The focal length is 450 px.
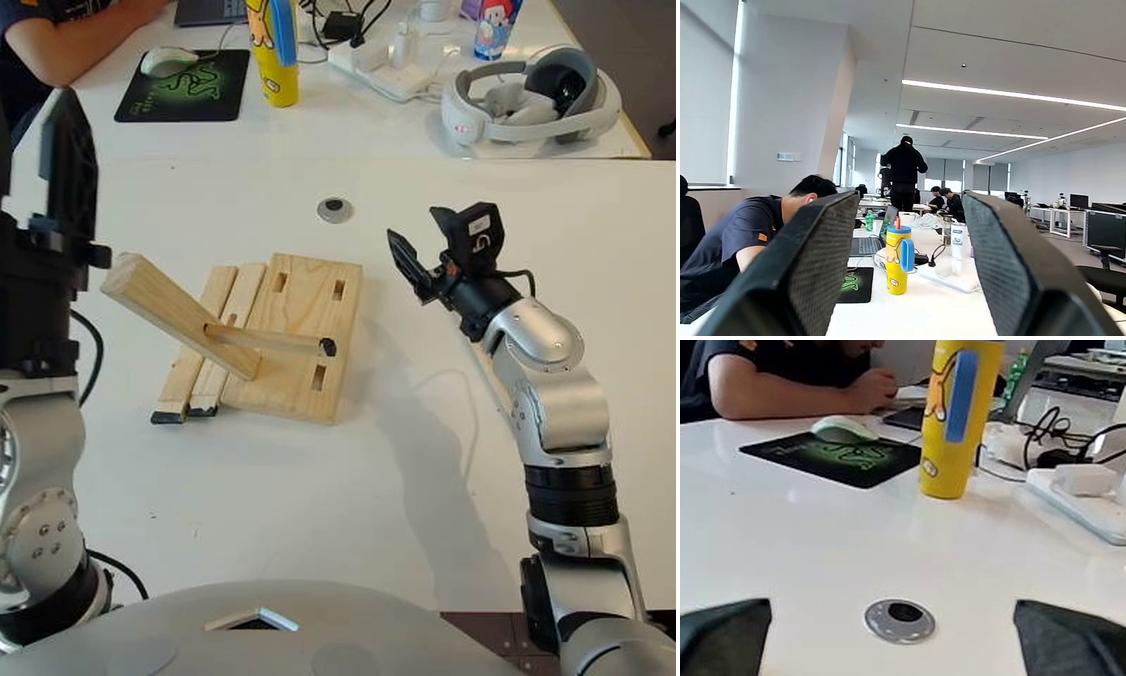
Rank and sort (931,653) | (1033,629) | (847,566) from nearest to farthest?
(1033,629) → (931,653) → (847,566)

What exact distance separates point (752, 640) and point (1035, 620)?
0.058m

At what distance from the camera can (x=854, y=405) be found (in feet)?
3.479

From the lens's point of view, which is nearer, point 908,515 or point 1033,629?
point 1033,629

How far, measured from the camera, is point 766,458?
704 mm

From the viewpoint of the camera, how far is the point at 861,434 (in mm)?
838

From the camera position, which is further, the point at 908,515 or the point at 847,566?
the point at 908,515

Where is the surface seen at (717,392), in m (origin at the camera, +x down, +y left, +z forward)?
(-0.213, 0.352, 0.891)

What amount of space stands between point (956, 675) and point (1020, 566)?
0.203 meters

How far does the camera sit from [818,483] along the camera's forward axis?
62.8 centimetres

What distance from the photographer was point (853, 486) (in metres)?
0.637

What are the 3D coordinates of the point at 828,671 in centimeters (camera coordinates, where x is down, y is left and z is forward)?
(10.7, 5.0, 28.1)

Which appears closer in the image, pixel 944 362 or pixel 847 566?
pixel 847 566

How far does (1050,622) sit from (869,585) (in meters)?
0.317

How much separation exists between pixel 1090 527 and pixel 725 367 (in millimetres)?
710

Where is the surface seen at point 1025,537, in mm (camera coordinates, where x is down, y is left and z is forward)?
(36, -146, 548)

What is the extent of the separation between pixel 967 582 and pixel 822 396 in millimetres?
696

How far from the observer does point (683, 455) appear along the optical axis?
660 millimetres

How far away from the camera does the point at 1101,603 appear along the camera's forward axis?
1.378 feet

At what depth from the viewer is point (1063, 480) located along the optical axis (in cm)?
63.1

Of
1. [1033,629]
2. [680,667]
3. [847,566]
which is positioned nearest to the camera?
[680,667]

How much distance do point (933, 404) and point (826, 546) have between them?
0.824 feet

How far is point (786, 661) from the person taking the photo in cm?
28.5
